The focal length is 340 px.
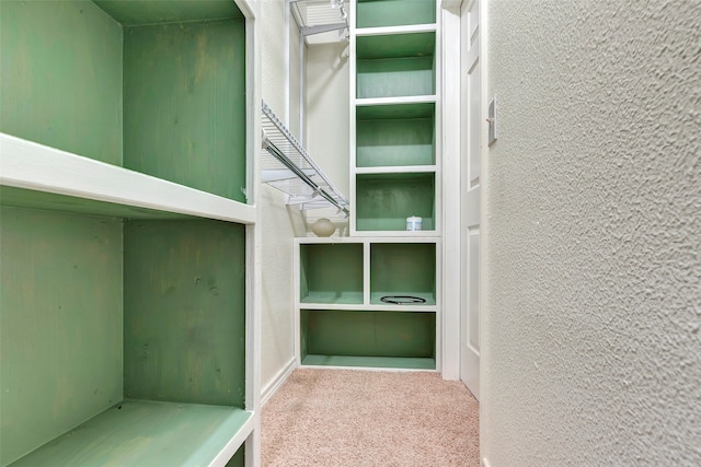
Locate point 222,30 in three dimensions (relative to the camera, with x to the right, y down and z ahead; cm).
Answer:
(-26, -41, 68)

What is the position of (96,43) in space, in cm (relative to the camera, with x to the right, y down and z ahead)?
(-49, -37, 65)

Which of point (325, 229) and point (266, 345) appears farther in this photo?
point (325, 229)

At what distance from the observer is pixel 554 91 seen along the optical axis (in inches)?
22.0

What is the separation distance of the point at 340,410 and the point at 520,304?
908mm

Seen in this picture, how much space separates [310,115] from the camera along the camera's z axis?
6.97 feet

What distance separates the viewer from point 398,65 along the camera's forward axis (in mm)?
2043

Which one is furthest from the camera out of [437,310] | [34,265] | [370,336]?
[370,336]

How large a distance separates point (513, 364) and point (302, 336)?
1.34 metres

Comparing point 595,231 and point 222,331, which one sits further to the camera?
point 222,331

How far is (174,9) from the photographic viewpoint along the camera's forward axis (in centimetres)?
65

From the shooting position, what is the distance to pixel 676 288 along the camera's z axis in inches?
12.4

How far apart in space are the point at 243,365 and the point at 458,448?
800 mm

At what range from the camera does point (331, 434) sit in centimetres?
114

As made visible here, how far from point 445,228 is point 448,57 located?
851 millimetres

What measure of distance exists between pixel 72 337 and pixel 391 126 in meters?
1.85

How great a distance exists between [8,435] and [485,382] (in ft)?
3.21

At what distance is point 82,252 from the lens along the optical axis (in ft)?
2.03

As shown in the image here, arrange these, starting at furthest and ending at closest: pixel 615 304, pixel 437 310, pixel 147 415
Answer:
pixel 437 310 > pixel 147 415 > pixel 615 304

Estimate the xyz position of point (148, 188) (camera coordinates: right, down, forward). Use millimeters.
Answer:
(-247, -55, 412)

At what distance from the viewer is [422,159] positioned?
203cm

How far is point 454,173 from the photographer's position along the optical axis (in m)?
1.66

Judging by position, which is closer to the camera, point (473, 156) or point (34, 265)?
point (34, 265)
